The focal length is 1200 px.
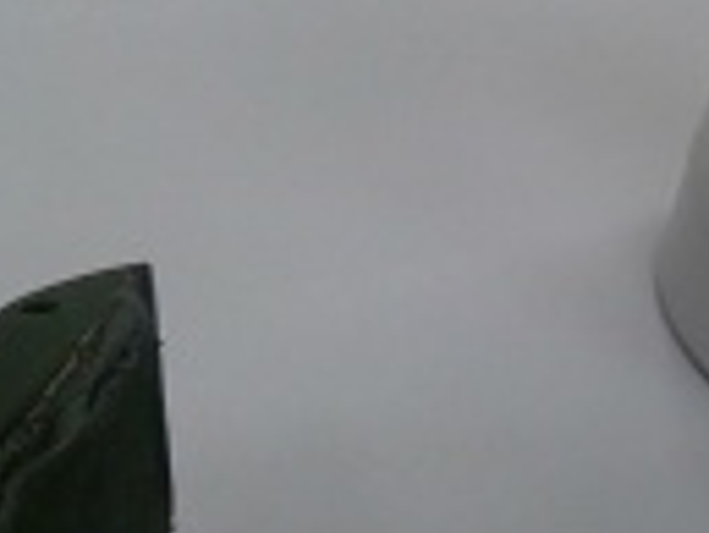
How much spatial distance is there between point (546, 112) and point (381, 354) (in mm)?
83

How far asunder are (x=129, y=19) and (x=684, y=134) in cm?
12.1

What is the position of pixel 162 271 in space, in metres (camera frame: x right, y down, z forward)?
(-0.032, 0.001, 0.206)

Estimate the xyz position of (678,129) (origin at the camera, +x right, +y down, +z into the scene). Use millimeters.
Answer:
(71, -30, 257)

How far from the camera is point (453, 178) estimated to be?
0.769 feet

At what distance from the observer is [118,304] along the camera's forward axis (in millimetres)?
96

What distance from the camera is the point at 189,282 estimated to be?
20.5 cm

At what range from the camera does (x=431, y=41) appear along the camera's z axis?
10.64 inches

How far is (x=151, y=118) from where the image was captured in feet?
0.78

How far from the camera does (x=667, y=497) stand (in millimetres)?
181

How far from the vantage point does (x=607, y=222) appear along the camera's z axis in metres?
0.23

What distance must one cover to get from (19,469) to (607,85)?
0.21 m

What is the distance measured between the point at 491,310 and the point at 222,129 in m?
0.07

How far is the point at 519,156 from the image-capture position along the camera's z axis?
24.2 cm

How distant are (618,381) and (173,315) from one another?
0.07 metres

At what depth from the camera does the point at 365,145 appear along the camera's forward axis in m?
0.24

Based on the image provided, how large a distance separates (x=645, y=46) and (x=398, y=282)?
0.357 feet

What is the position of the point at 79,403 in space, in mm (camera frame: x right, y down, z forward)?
(-19, 10, 85)
